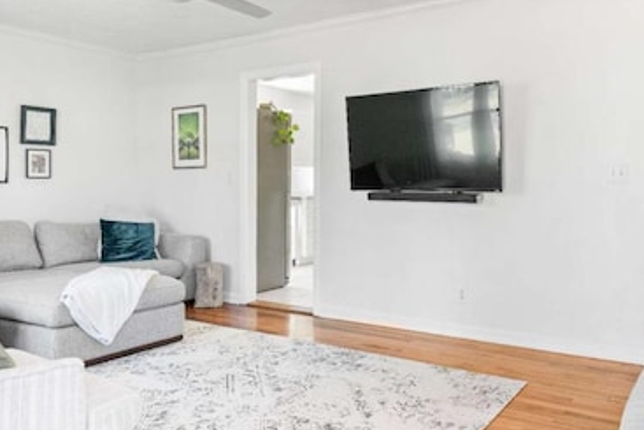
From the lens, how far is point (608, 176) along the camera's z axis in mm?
3559

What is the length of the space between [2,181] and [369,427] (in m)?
4.25

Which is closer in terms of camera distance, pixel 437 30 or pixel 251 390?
pixel 251 390

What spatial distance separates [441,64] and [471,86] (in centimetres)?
46

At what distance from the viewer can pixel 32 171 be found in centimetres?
562

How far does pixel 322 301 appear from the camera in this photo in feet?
16.5

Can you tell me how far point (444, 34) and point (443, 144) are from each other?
87cm

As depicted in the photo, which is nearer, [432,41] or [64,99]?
[432,41]

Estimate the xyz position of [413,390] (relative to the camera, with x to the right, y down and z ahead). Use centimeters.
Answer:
(52, 98, 319)

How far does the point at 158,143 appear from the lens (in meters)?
6.23

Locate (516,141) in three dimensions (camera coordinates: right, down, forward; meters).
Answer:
(1.38, -0.52, 3.92)

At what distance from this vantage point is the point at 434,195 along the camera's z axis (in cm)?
423

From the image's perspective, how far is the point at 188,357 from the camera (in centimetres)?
399

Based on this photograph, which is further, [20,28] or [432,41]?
[20,28]

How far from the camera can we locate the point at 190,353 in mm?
4072

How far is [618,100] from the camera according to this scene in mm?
3498

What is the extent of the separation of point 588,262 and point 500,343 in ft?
2.83

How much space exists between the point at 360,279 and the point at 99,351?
1.98 m

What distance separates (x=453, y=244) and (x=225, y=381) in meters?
1.90

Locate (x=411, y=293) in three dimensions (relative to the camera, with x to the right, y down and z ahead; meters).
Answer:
(0.72, 0.62, 4.52)

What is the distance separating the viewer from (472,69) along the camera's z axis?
4.11m

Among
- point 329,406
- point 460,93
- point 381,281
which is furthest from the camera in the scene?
point 381,281

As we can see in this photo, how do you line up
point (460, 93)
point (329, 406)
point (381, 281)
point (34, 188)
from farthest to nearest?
point (34, 188) → point (381, 281) → point (460, 93) → point (329, 406)
